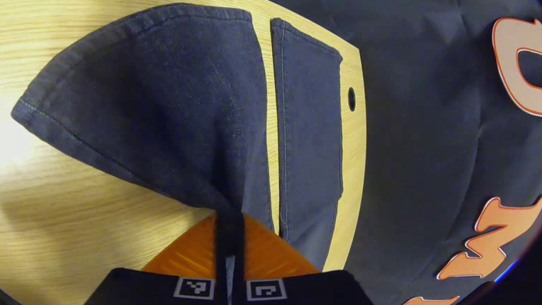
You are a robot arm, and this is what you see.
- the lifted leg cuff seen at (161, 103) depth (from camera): 14 cm
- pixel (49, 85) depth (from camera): 7 cm
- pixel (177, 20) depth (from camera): 13 cm
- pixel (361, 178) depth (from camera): 67 cm
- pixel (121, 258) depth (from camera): 13 cm
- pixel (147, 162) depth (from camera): 13 cm
